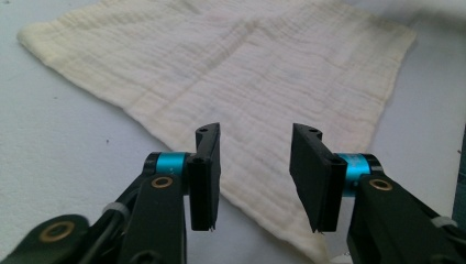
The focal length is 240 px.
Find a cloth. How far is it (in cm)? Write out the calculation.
Location: (247, 70)
Opposite edges: (47, 22), (367, 147)
Size in pixels = √((367 - 47)² + (147 - 22)²) = 344 px
Actual size ≈ 29.9 cm
Depth = focal length × actual size / size in pixels = 240 × 29.9 / 344 = 20.9 cm
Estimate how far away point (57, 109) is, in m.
0.16
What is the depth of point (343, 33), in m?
0.27
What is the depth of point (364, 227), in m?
0.07
